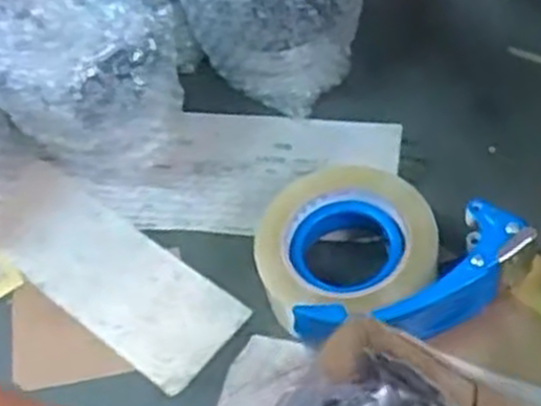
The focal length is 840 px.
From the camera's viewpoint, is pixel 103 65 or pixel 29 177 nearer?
pixel 103 65

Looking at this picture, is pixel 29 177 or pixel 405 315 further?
pixel 29 177

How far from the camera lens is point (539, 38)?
0.643 meters

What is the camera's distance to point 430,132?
63.5 cm

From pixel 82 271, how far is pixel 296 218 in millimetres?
161

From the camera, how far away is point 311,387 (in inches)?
17.34

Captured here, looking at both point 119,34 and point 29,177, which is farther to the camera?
point 29,177

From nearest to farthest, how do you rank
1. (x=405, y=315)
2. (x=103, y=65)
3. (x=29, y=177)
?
1. (x=405, y=315)
2. (x=103, y=65)
3. (x=29, y=177)

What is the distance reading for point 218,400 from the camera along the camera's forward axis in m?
0.529

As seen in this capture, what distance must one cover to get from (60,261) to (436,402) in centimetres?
28.6

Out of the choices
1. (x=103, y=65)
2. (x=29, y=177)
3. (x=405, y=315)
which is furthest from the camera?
(x=29, y=177)

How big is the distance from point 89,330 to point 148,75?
17.4cm

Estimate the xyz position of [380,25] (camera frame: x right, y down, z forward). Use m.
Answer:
(0.093, -0.147, 0.701)

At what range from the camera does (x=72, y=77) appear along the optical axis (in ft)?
1.814

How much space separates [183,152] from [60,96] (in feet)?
0.369

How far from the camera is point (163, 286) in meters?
0.585

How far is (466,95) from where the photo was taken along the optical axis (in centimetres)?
64.1

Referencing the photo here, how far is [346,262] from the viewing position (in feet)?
1.954

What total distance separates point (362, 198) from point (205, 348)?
0.142m

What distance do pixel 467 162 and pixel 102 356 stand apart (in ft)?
0.957

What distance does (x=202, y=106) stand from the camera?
0.665 metres

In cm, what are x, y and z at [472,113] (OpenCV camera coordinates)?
(15.5, -6.8, 62.8)

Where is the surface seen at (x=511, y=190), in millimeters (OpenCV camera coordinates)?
(181, -9, 608)
